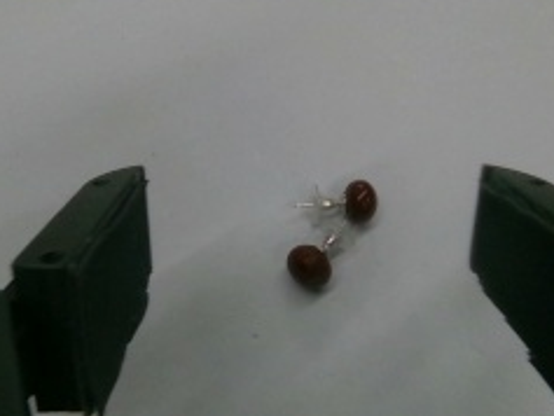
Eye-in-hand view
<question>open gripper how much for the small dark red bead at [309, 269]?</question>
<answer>1.2 cm.</answer>
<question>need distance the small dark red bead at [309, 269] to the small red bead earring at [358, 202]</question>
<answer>2.4 cm.</answer>
